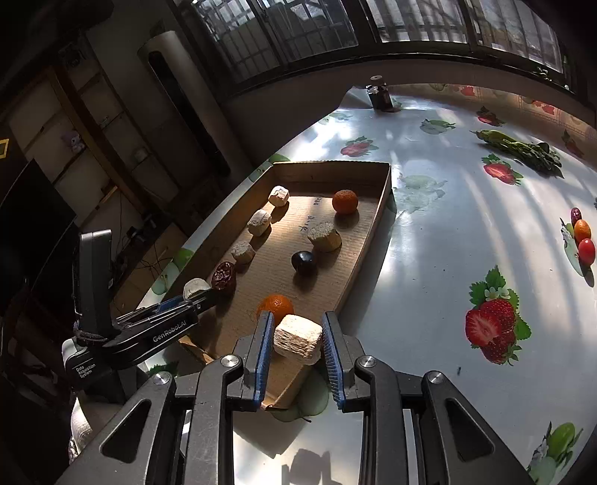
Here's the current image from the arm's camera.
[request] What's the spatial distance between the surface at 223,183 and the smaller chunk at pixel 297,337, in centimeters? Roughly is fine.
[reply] 198
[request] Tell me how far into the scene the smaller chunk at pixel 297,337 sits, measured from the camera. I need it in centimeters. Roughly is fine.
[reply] 12
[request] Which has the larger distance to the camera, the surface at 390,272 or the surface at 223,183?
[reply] surface at 223,183
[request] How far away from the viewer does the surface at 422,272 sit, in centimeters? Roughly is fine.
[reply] 20
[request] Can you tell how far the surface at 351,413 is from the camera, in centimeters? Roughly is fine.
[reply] 14
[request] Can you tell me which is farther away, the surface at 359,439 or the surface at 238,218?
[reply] surface at 238,218
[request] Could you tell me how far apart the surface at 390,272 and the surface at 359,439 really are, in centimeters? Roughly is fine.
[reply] 16
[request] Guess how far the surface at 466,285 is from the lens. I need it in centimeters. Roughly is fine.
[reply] 17
